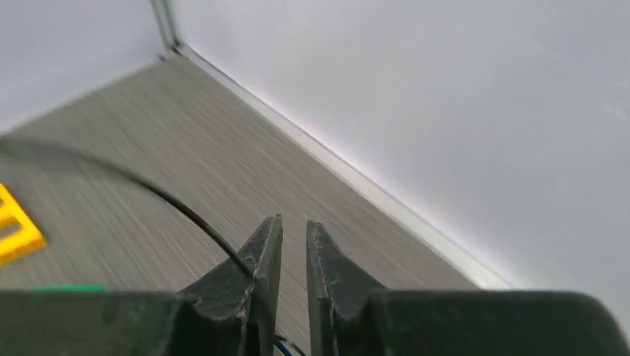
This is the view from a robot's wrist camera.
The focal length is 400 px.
**Quick one: point (472, 68) nearer the lens than point (418, 283)? (Y/N)**
Y

**Find the distance between point (411, 245) and the camera. Reply in plain English.**
From the lens, point (411, 245) is about 45.0cm away.

**Q: distance between point (418, 283) and point (200, 240)? Reply in plain English.**
Taking depth into account, point (418, 283) and point (200, 240) are 24.7cm apart.

